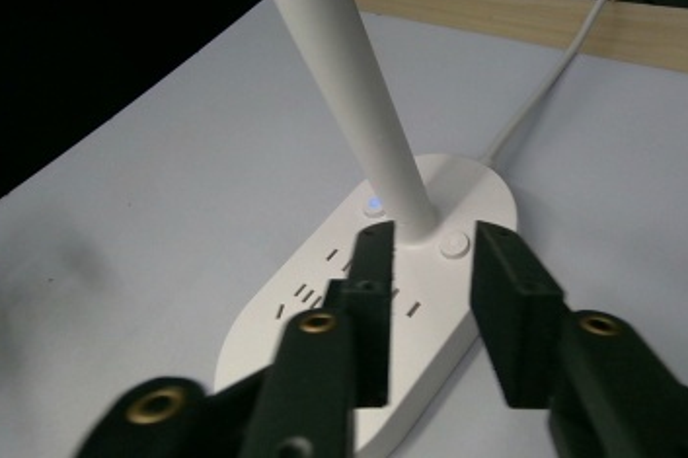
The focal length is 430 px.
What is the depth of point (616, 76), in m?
0.271
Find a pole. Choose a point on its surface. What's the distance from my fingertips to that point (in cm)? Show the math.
Where the fingertips would meet: pixel (424, 248), depth ≈ 11.2 cm
Pole: pixel (359, 98), depth ≈ 14.4 cm
Ahead = object depth - fingertip depth = 14.4 - 11.2 = 3.2 cm
Right of the fingertips ≈ -2.0 cm
Down from the fingertips ≈ -4.9 cm
Distance = √(ahead² + right² + down²) = √(3.2² + (-2.0)² + (-4.9)²) = 6.2 cm
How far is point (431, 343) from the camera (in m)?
0.177
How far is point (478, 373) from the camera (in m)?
0.193
